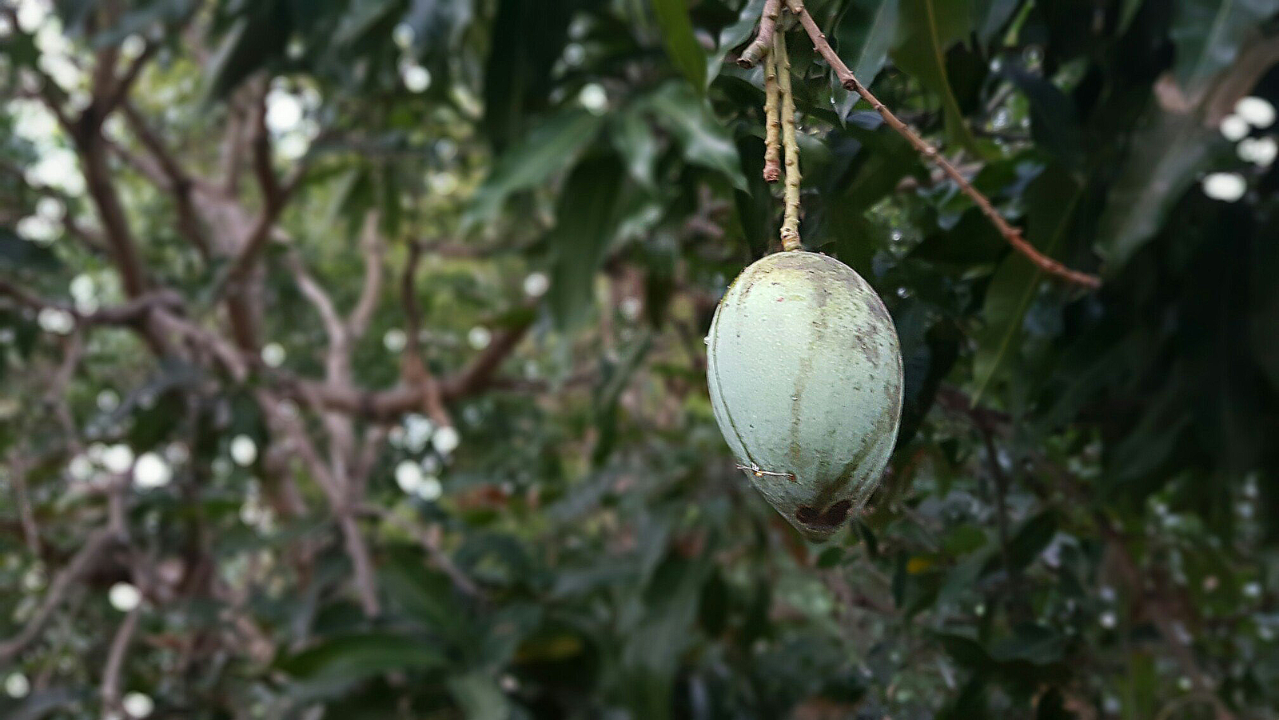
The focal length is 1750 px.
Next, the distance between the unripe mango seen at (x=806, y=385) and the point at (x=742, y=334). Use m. 0.030
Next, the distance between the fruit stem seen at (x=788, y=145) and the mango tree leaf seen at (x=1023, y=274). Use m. 0.350
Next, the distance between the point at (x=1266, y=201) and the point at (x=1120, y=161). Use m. 0.233
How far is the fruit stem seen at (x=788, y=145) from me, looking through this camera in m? 0.621
